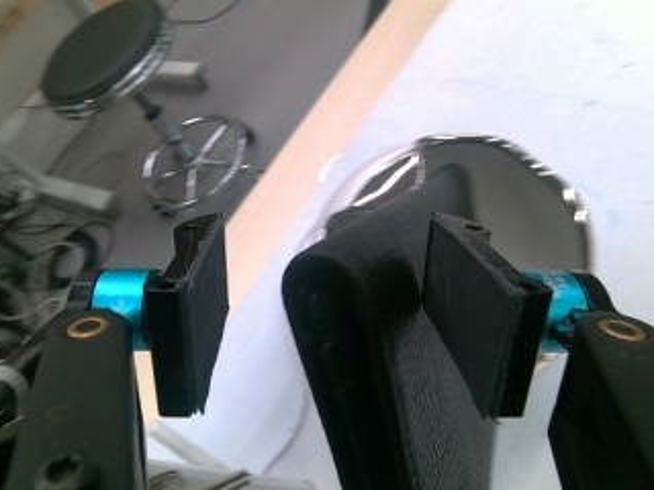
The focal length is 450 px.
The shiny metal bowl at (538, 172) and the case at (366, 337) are 16.9 centimeters apart.
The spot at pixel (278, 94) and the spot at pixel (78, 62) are 68.5 centimeters apart.
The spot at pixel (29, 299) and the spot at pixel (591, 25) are 153.9 centimeters apart.
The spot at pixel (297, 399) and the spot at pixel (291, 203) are 17.5 centimeters apart.
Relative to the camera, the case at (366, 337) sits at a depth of 9.6 centimeters.
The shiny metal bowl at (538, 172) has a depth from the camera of 22.6 centimeters.
